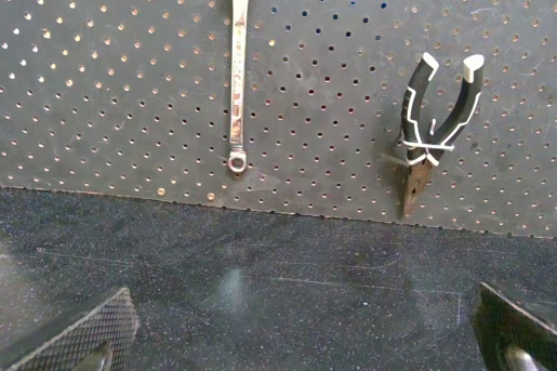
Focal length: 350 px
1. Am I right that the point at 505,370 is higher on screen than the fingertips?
No.
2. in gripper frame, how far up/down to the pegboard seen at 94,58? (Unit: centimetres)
You'd move 2.9cm up.
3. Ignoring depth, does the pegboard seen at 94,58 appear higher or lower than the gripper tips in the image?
In the image, the pegboard seen at 94,58 appears higher than the gripper tips.
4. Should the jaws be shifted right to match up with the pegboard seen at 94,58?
no
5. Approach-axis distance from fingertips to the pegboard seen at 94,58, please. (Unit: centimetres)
24.6cm more.
